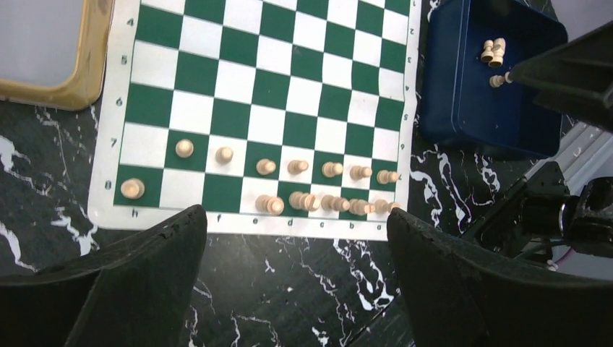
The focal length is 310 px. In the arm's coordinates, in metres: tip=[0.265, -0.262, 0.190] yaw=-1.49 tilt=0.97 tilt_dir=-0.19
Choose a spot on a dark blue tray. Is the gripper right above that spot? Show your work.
Dark blue tray: pixel (481, 119)
Where the gripper would land: (232, 201)
Gap right in the image ≈ 0.340 m
Gap up in the image ≈ 0.111 m
Image right, in the arm's axes = (cos(yaw), sin(yaw)) = (cos(-1.49), sin(-1.49)) = (0.081, -0.997)
Image up, in the arm's axes = (-sin(yaw), cos(yaw)) = (0.997, 0.081)
Move = gap right × image right + gap up × image up = 0.340 × (0.081, -0.997) + 0.111 × (0.997, 0.081) = (0.138, -0.330) m
Goal = tip + move = (0.265, -0.262) + (0.138, -0.330) = (0.403, -0.592) m
Distance to move = √(0.138² + (-0.330)²) = 0.358 m
Lined up (within 0.02 m)? 0.358 ≥ 0.02, so no
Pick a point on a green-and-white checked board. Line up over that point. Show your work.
Green-and-white checked board: pixel (275, 79)
Where the gripper would land: (232, 201)
Gap right in the image ≈ 0.041 m
Gap up in the image ≈ 0.126 m
Image right, in the arm's axes = (cos(yaw), sin(yaw)) = (cos(-1.49), sin(-1.49)) = (0.081, -0.997)
Image up, in the arm's axes = (-sin(yaw), cos(yaw)) = (0.997, 0.081)
Move = gap right × image right + gap up × image up = 0.041 × (0.081, -0.997) + 0.126 × (0.997, 0.081) = (0.129, -0.031) m
Goal = tip + move = (0.265, -0.262) + (0.129, -0.031) = (0.394, -0.293) m
Distance to move = √(0.129² + (-0.031)²) = 0.133 m
Lined up to begin with (within 0.02 m)? 0.133 ≥ 0.02, so no
